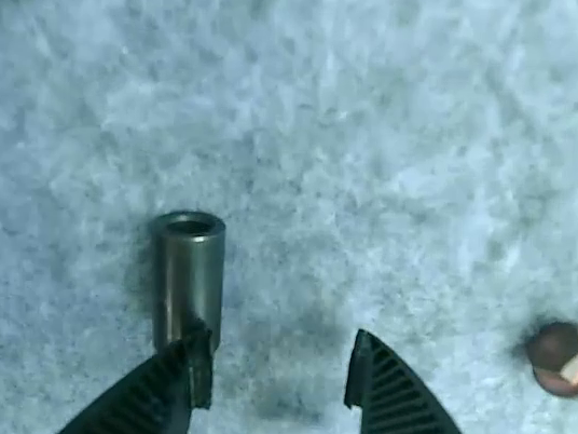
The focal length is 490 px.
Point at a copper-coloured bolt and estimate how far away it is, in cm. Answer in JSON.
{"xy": [556, 357], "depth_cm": 12.4}
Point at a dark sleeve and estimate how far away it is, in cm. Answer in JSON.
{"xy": [188, 276], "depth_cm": 11.6}
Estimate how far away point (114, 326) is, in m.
0.14
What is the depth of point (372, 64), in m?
0.11
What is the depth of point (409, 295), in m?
0.13
